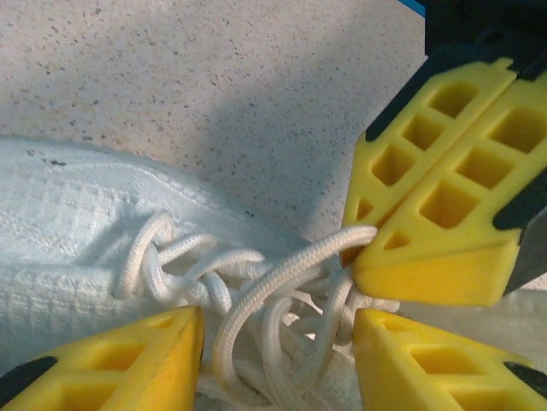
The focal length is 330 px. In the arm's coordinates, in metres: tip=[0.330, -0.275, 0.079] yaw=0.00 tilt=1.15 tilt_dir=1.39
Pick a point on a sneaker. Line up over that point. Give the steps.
Sneaker: pixel (114, 239)
Spot straight below the gripper: (278, 327)
Error right in the picture ≈ -0.053 m
Error up in the picture ≈ 0.036 m
Picture right, in the arm's axes = (cos(yaw), sin(yaw)) = (cos(0.00), sin(0.00)) = (1.000, 0.000)
Picture up, in the arm's axes = (-sin(yaw), cos(yaw)) = (0.000, 1.000)
Move = error right · picture right + error up · picture up = -0.053 · (1.000, 0.000) + 0.036 · (0.000, 1.000) = (-0.053, 0.036) m
New position = tip + move = (0.330, -0.275) + (-0.053, 0.036) = (0.277, -0.239) m
Length of the move = √((-0.053)² + 0.036²) = 0.064 m
Lined up before the move (within 0.02 m)? 0.064 ≥ 0.02, so no
